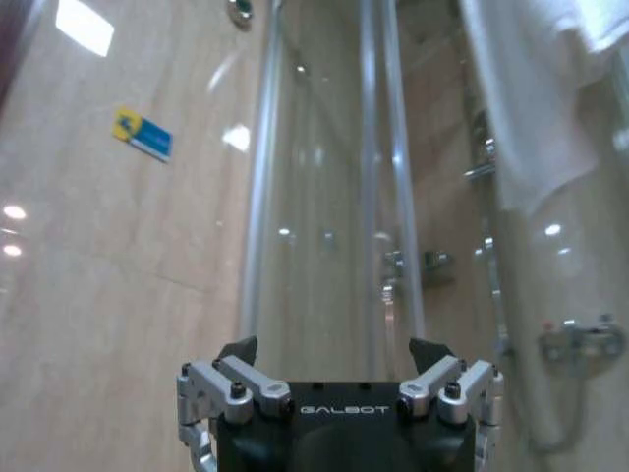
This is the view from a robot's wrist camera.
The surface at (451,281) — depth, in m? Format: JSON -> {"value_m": 1.275}
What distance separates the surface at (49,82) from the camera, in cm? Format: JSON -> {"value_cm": 63.7}
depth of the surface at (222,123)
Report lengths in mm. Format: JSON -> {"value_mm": 899}
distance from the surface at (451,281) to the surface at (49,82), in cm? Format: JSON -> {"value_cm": 128.8}
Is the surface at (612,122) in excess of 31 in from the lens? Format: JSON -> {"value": true}
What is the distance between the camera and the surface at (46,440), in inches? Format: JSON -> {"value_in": 20.7}
